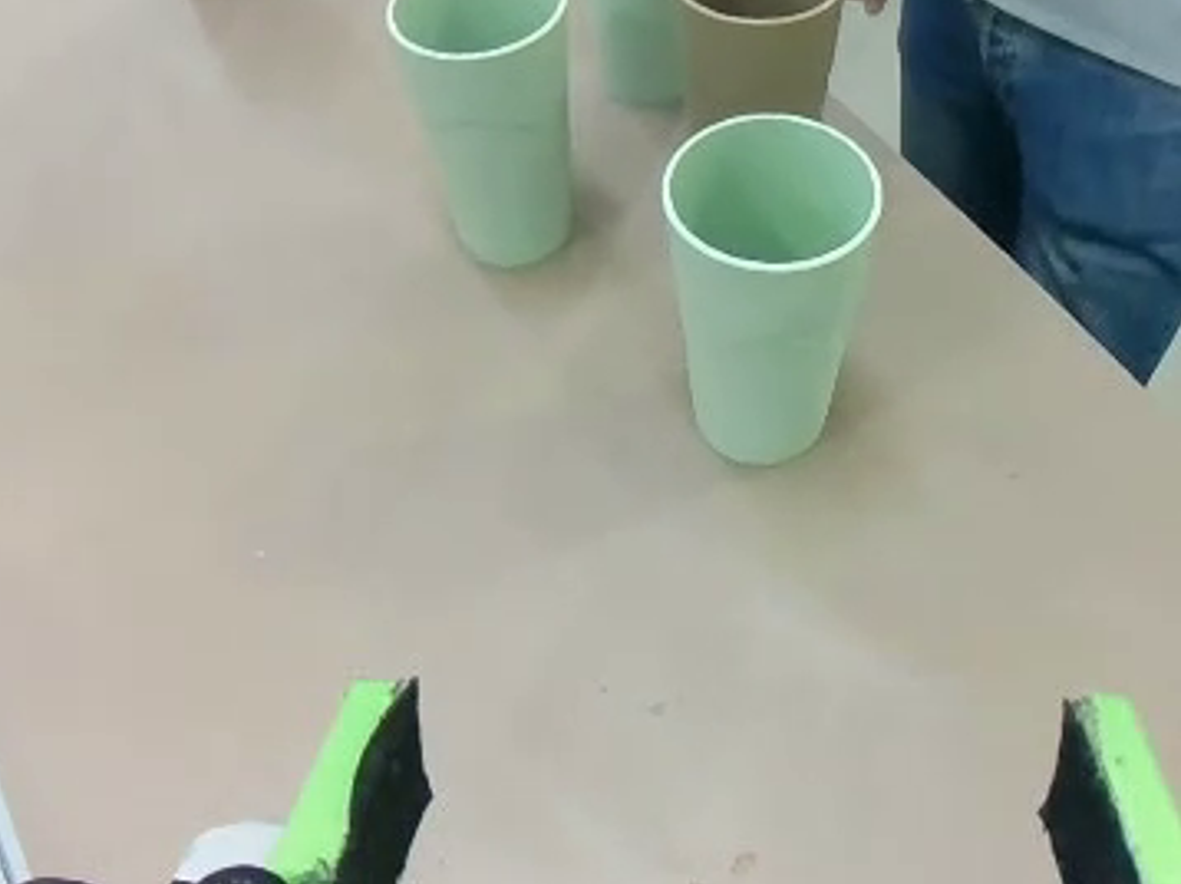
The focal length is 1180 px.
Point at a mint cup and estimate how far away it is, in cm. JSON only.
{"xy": [773, 196], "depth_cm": 51.7}
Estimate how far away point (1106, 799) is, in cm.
10.5
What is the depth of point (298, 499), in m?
0.574
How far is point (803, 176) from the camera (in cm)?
50.4
